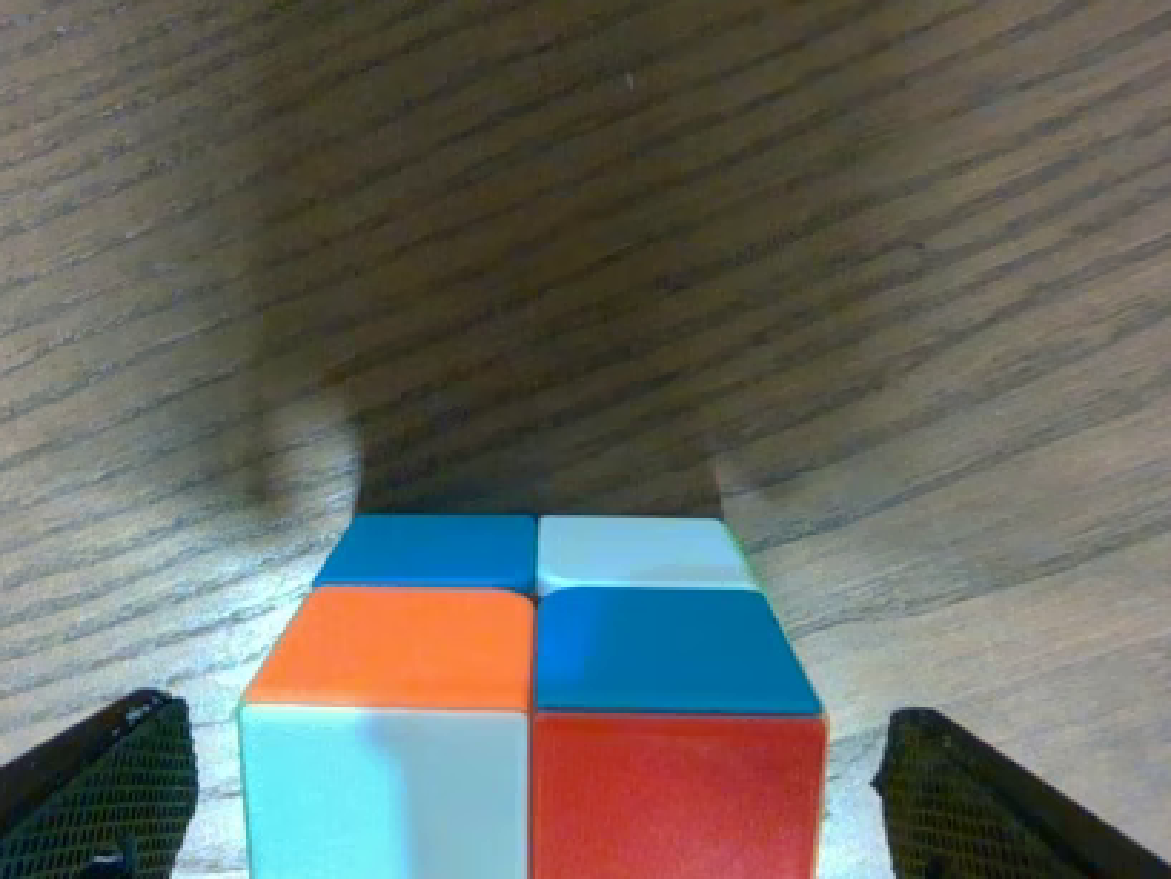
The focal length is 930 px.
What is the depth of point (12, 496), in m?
0.126
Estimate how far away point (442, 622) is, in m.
0.090
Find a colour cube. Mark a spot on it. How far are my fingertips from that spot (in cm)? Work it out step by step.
Where the fingertips would meet: pixel (528, 775), depth ≈ 9.5 cm
Colour cube: pixel (533, 768), depth ≈ 7.5 cm
Forward = object depth - fingertip depth = 7.5 - 9.5 = -2.0 cm
Right of the fingertips ≈ 0.1 cm
Down from the fingertips ≈ -0.8 cm
Total distance = √(forward² + right² + down²) = √((-2.0)² + 0.1² + (-0.8)²) = 2.2 cm
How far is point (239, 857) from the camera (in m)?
0.139
